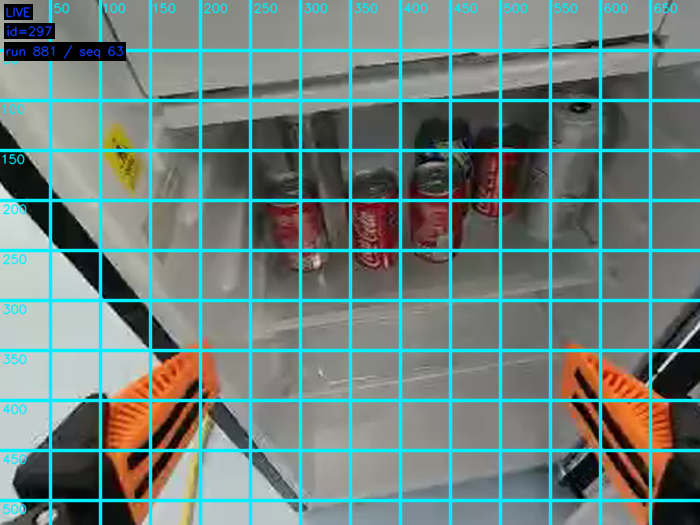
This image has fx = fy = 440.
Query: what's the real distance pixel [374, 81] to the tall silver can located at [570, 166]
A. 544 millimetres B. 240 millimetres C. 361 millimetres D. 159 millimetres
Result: B
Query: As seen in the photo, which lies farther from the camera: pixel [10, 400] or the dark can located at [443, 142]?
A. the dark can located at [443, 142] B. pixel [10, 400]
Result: B
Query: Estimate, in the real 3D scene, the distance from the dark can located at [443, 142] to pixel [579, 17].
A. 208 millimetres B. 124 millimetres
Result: A
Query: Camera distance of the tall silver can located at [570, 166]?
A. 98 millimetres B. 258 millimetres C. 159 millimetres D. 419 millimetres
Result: D
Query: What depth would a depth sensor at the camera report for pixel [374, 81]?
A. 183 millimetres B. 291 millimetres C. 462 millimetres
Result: B
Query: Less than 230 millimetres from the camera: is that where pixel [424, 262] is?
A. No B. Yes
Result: A
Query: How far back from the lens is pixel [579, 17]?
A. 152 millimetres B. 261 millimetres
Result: B
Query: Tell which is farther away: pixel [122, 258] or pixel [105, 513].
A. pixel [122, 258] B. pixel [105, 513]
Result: A
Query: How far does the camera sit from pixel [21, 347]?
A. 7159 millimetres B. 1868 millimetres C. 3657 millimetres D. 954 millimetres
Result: D
